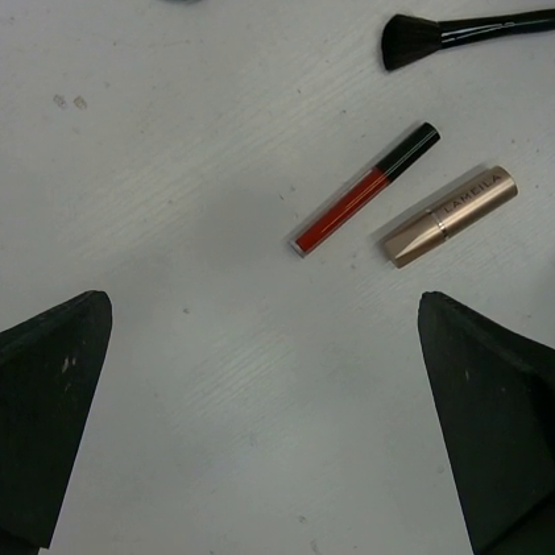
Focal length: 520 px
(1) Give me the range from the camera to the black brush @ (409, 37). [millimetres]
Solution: 282 mm.
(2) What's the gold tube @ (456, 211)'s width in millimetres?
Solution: 21 mm.
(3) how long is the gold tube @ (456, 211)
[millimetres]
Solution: 81 mm.
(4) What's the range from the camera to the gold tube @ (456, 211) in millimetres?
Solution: 287 mm.
